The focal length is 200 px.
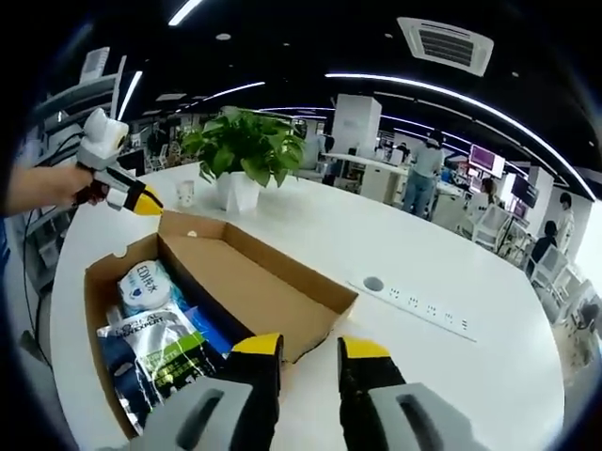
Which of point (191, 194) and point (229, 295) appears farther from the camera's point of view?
point (191, 194)

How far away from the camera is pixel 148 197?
0.215 metres

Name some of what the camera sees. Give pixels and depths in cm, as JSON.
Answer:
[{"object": "desk socket strip", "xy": [423, 305], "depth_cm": 32.0}]

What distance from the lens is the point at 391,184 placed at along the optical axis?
2.866 metres

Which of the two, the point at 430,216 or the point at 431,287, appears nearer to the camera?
the point at 431,287

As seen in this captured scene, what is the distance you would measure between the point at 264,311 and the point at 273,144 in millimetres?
427

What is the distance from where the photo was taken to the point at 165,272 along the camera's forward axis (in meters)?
0.242

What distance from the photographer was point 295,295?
0.284m

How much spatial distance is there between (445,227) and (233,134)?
119.92 inches

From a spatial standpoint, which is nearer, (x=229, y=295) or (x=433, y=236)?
(x=229, y=295)

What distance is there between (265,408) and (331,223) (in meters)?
0.554

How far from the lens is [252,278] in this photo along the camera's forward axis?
27.5cm

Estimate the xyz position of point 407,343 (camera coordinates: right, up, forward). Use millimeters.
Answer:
(150, -153, 247)

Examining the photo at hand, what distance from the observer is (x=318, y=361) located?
21.9cm

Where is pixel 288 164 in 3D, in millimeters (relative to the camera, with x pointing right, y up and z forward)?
(-56, 212, 509)

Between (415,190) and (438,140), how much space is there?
787 mm

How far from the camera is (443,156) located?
194.9cm

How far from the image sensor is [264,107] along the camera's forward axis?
16.922 ft
